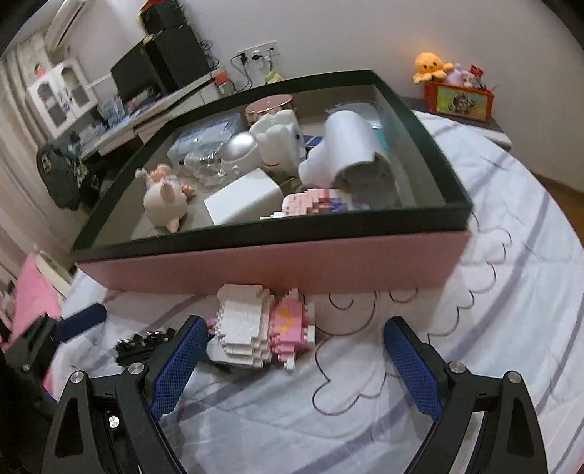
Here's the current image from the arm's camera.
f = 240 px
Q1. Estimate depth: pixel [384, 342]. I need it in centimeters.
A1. 10.0 cm.

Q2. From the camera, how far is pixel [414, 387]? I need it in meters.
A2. 0.068 m.

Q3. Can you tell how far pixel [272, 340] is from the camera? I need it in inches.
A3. 4.0 in.

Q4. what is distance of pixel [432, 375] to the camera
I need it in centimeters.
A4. 5.9 cm.

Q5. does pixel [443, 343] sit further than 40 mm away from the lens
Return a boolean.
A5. True

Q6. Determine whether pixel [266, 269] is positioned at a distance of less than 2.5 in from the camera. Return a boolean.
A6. False

